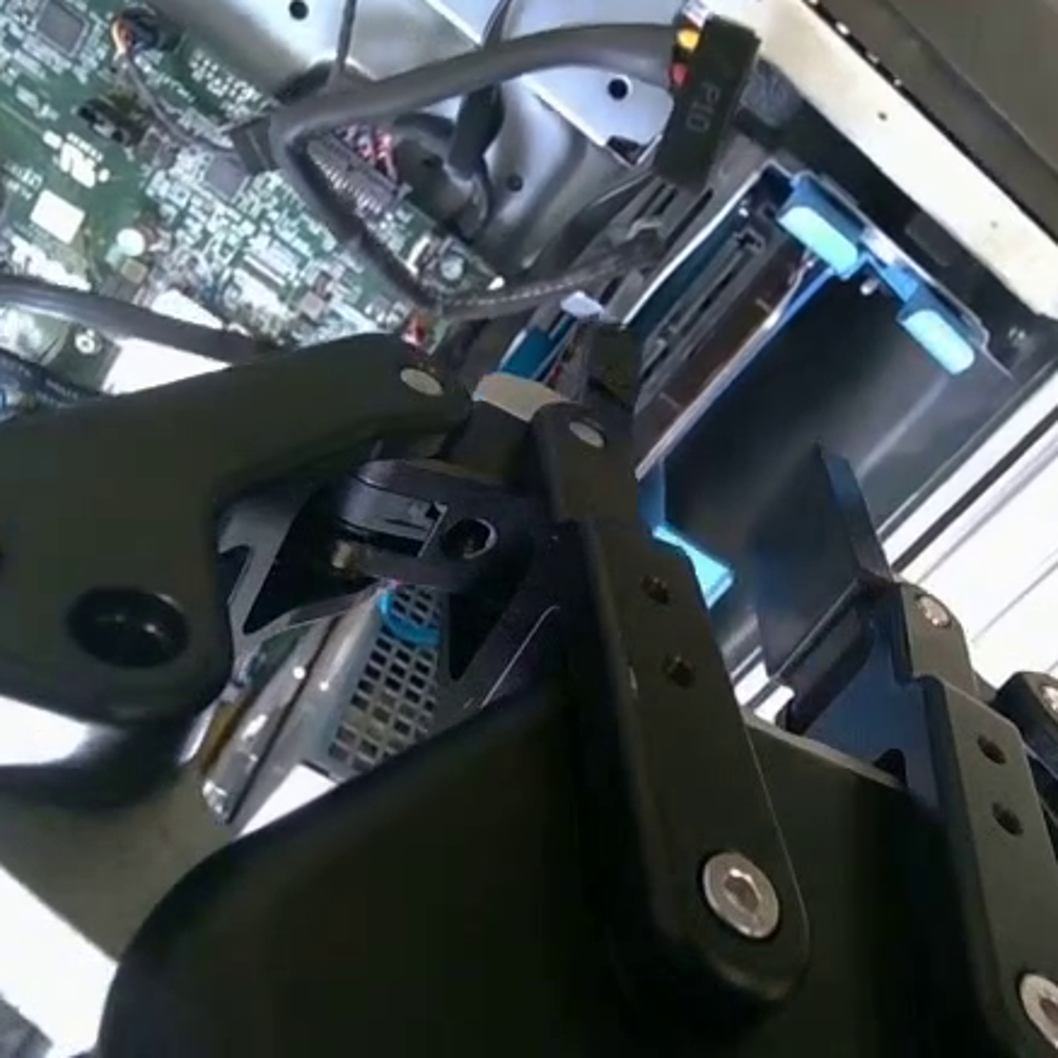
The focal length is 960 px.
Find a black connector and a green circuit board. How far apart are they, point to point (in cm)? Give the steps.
Black connector: pixel (721, 61), depth ≈ 13.3 cm
Green circuit board: pixel (141, 218), depth ≈ 30.6 cm
Gap across the image ≈ 18.0 cm
Depth gap = 30.6 − 13.3 = 17.3 cm
Straight-line distance = √(gap across the image² + depth gap²) = √(18.0² + 17.3²) = 25.0 cm
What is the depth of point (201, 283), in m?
0.32
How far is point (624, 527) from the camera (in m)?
0.10
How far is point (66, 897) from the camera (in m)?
0.06
